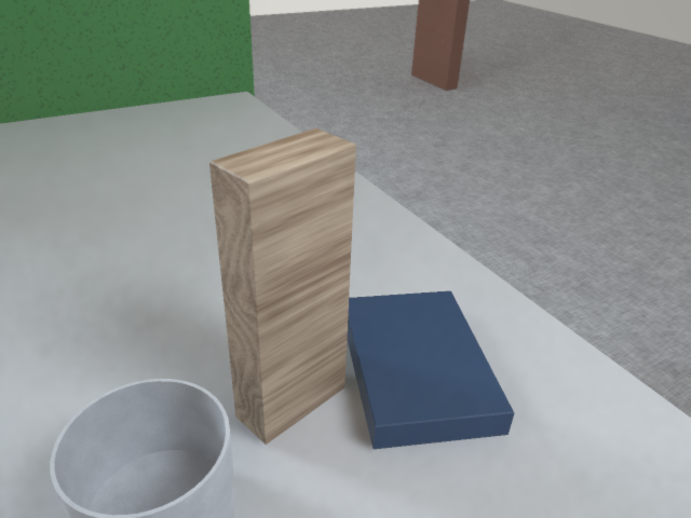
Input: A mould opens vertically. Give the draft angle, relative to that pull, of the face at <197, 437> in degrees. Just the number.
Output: 2
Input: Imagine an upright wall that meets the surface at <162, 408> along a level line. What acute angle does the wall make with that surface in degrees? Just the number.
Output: 1
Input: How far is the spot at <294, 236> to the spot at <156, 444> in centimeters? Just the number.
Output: 15
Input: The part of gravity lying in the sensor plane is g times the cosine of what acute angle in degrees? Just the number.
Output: 33
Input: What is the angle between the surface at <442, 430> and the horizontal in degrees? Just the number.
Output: 90
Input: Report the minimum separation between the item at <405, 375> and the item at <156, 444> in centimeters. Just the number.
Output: 8
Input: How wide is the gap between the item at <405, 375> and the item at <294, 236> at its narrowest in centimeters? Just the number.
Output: 1
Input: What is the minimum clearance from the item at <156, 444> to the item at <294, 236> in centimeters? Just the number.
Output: 3
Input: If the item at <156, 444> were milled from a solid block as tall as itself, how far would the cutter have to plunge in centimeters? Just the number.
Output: 5
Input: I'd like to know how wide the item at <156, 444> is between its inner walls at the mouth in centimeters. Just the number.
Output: 8
